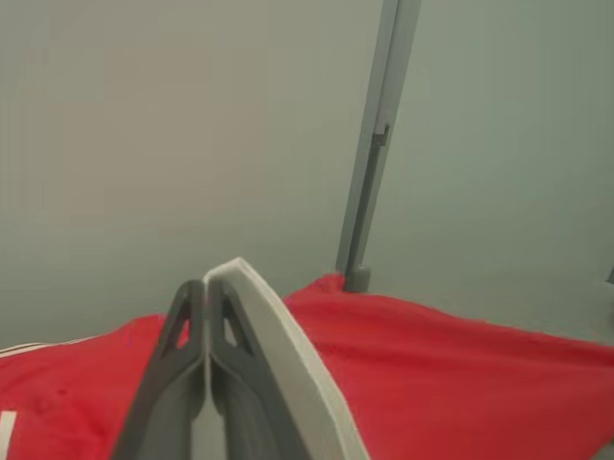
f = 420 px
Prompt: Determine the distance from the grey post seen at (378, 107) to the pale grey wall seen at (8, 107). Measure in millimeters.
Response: roughly 544 mm

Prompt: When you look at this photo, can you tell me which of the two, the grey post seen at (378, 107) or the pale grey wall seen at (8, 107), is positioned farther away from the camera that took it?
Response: the grey post

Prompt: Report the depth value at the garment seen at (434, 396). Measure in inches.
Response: roughly 11.9 in

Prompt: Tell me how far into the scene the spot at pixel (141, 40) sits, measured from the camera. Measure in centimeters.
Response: roughly 48.2 cm

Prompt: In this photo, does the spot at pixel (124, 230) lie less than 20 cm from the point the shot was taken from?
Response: no

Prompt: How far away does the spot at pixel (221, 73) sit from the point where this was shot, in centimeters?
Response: roughly 55.5 cm

